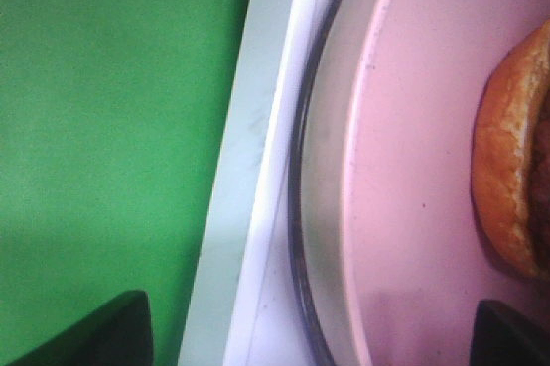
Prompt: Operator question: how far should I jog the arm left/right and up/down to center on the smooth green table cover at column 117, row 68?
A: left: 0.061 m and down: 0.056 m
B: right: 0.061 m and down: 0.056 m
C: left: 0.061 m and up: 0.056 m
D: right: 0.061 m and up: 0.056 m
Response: C: left: 0.061 m and up: 0.056 m

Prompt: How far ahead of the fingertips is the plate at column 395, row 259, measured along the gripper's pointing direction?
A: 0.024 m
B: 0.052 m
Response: B: 0.052 m

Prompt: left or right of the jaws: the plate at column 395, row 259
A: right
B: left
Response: A: right

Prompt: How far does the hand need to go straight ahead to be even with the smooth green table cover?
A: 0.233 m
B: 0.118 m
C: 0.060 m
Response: C: 0.060 m

